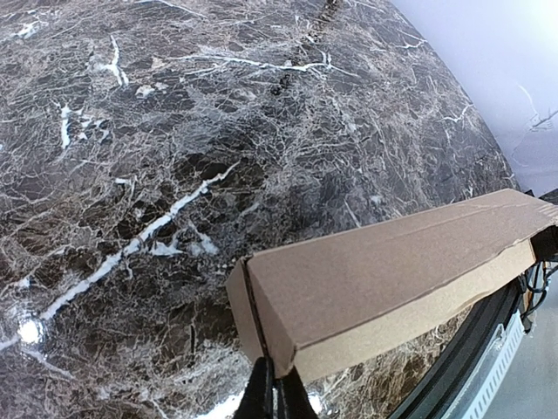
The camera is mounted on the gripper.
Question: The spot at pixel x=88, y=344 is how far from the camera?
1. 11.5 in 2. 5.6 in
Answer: 2

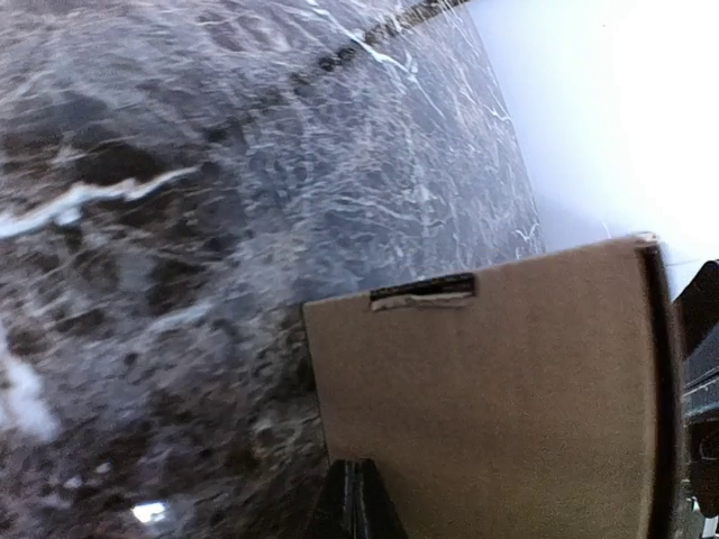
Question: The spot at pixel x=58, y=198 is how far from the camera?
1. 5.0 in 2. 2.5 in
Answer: 2

